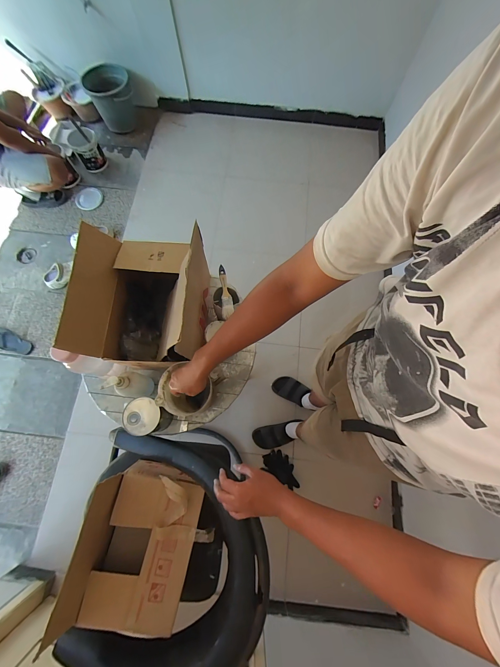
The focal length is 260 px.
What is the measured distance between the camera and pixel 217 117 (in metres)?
2.06

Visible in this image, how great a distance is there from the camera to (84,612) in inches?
25.97

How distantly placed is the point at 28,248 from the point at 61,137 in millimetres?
861

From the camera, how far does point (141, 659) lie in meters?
0.66

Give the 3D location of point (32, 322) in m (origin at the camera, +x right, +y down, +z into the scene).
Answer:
(-1.345, -0.066, 1.602)

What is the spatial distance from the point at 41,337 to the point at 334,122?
2618 mm

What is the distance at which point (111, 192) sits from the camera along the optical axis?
1.87 meters

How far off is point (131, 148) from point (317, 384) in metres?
2.25

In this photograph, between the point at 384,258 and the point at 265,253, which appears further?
the point at 265,253

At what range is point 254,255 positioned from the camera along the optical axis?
183.3cm

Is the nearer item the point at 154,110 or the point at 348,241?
the point at 348,241

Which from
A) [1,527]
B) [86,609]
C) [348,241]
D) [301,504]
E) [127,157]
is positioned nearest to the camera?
[348,241]

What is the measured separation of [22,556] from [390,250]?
198.4 centimetres

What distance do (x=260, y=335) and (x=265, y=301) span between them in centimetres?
7.4

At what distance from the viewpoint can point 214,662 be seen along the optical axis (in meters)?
0.59

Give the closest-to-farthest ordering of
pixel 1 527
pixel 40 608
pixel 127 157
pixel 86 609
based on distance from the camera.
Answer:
pixel 86 609 < pixel 40 608 < pixel 1 527 < pixel 127 157

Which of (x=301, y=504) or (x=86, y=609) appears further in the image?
(x=86, y=609)

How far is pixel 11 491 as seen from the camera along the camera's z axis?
1353mm

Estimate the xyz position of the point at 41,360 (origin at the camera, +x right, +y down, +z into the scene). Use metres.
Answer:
(-1.244, 0.161, 1.545)

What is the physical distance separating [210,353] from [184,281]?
191mm

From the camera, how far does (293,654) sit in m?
0.99

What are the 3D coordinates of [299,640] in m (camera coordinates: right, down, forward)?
(0.200, 1.233, 1.039)

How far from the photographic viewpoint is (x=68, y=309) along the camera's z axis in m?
0.67
